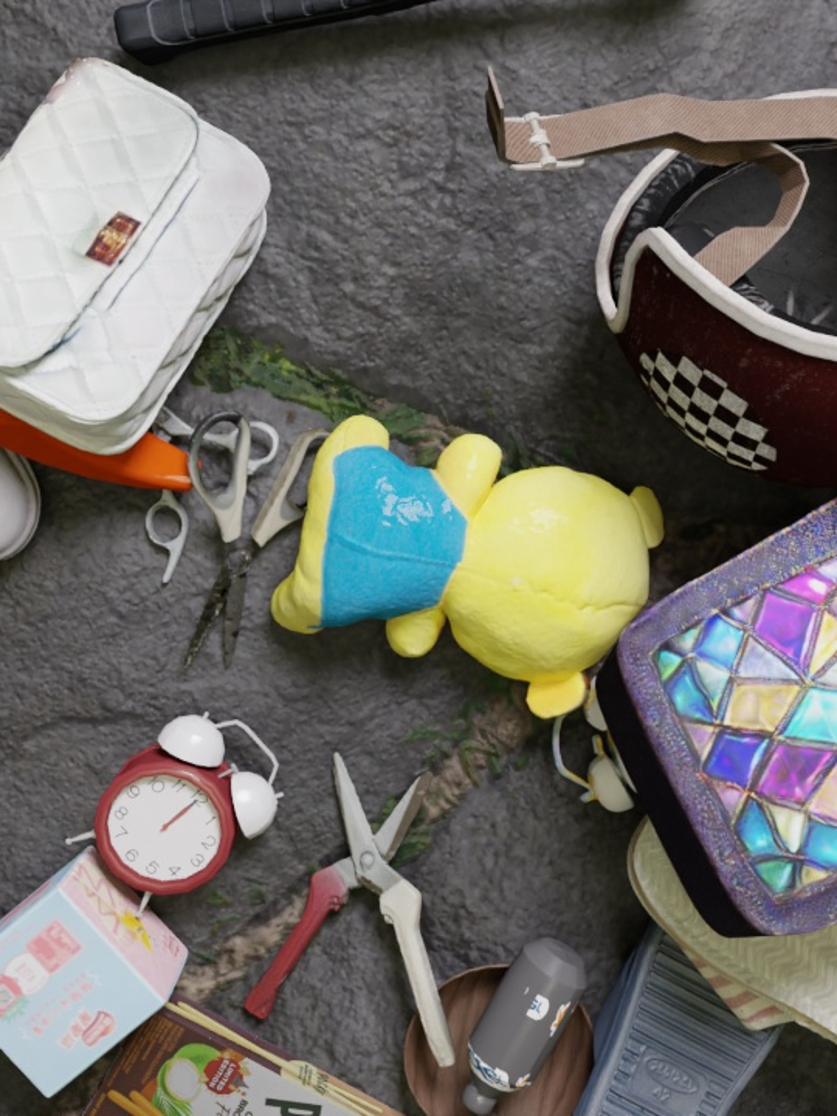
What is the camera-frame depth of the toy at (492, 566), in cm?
82.0
